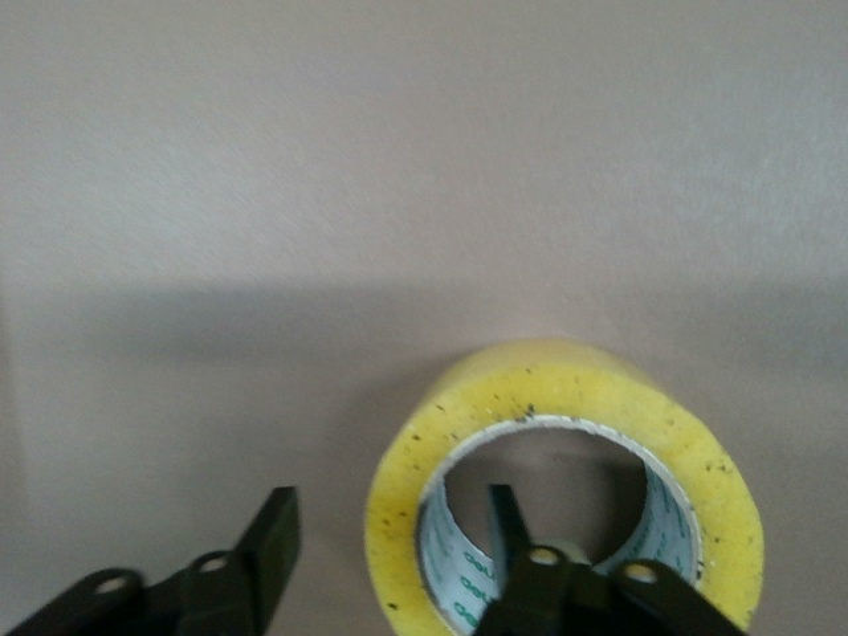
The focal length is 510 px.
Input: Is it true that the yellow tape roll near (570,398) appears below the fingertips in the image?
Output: No.
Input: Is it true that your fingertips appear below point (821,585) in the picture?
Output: No.
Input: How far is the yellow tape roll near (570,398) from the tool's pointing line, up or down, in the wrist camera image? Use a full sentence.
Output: Measured in the wrist cam image, the yellow tape roll near (570,398)'s vertical distance from the end effector's aim line is 41 millimetres up.
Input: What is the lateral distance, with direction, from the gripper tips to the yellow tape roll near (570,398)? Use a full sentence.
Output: Seen from the wrist camera, the yellow tape roll near (570,398) is offset from the fingertips by 50 millimetres right.
